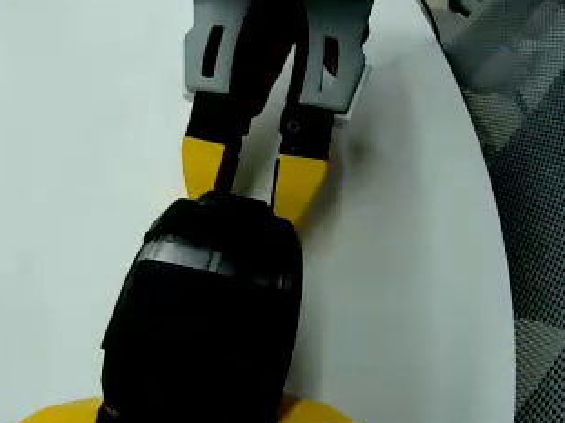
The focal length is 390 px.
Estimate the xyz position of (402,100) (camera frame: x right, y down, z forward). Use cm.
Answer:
(9.6, -8.4, 28.2)

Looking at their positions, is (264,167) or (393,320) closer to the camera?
(393,320)

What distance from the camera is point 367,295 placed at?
0.188 m

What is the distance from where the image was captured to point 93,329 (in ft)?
0.506

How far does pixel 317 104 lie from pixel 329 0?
52 millimetres

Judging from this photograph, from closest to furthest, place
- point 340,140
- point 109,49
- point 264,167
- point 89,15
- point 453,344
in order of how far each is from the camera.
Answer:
point 453,344, point 264,167, point 340,140, point 109,49, point 89,15

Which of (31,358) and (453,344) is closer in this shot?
(31,358)

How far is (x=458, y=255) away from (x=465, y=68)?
22.9 centimetres

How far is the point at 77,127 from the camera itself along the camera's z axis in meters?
0.220

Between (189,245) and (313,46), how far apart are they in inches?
4.85

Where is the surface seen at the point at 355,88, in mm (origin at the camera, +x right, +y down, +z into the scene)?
(34, -55, 166)

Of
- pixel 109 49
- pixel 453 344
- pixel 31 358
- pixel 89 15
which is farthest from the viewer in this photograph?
pixel 89 15

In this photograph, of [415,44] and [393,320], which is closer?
[393,320]

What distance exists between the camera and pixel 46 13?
1.022ft

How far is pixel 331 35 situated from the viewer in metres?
0.163

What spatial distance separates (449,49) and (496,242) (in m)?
0.222

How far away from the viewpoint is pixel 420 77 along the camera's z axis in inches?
12.14

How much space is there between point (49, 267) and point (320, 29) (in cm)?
17.5

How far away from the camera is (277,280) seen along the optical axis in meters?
0.081

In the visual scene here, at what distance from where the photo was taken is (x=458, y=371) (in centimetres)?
17.3

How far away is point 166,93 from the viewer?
248 millimetres

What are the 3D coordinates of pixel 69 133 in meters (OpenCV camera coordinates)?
(-0.134, -0.052, 0.217)

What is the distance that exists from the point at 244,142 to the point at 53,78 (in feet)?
0.533
